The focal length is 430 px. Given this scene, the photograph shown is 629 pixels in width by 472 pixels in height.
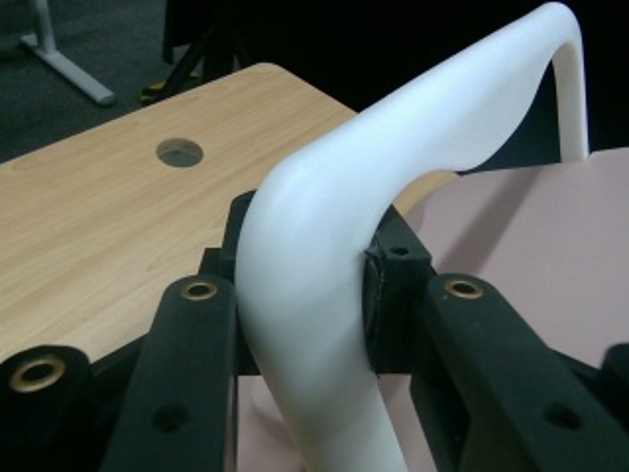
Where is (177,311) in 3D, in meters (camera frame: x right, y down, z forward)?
(-0.023, 0.013, 0.071)

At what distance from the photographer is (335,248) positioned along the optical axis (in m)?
0.087

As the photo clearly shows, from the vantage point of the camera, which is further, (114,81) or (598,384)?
(114,81)

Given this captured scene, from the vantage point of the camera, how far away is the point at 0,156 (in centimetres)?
119.7

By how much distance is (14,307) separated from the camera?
11.57 inches

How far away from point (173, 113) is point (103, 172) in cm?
12.9

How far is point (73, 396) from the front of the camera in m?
0.055

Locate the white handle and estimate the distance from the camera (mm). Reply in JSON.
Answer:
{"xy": [325, 295], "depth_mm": 87}

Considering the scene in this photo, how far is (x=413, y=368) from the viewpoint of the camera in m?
0.086

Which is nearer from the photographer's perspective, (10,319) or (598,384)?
(598,384)

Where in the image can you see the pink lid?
(551, 244)

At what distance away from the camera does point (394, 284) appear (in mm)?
86

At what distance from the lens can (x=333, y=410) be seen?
0.318 ft

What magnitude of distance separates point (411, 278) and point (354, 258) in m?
0.012

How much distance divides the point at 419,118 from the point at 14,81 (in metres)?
1.790

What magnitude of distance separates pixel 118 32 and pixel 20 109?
2.166 ft

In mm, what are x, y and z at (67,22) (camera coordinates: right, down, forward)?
(-1063, -920, 1744)

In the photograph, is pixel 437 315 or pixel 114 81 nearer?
pixel 437 315

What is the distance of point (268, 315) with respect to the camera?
3.39 inches
